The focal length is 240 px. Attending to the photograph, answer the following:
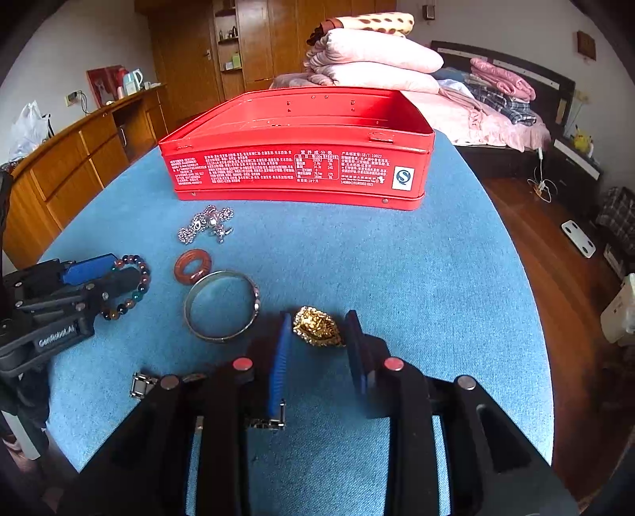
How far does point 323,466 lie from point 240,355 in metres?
0.071

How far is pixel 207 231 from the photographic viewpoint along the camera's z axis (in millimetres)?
187

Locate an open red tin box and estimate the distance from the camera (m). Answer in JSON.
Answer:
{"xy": [301, 158], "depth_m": 0.175}

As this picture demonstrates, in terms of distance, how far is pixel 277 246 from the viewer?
0.170m

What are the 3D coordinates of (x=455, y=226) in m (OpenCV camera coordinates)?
(0.114, -0.029, 0.179)

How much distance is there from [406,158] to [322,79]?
1153mm

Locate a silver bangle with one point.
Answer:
[222,306]

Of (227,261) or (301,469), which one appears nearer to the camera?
(301,469)

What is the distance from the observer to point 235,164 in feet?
0.611

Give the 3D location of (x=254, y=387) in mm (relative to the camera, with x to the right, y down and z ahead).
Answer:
(-19, 39, 65)

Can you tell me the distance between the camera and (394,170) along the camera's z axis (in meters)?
0.169

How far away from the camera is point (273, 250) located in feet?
0.552

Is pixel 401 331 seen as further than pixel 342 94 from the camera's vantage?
No

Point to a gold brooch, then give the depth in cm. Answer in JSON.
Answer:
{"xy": [317, 327], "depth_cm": 12.4}

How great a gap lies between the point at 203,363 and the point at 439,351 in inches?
4.97

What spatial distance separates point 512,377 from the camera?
0.308 feet

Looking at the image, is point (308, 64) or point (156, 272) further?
point (308, 64)

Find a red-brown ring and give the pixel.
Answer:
(192, 265)

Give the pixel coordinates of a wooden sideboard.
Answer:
[71, 166]

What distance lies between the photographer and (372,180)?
0.589ft

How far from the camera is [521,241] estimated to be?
883mm

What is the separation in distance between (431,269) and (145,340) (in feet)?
0.633
